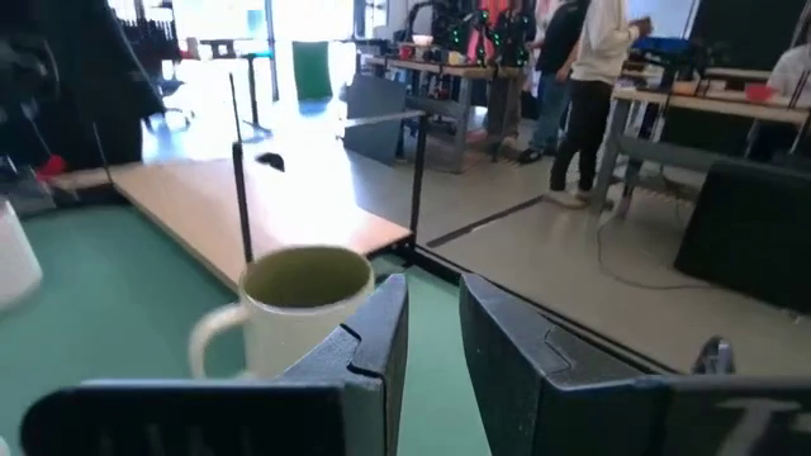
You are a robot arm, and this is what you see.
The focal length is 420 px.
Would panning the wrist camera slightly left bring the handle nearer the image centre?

Yes

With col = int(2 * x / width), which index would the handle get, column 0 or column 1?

Column 0

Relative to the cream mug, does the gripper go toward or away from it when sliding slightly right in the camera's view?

Away from

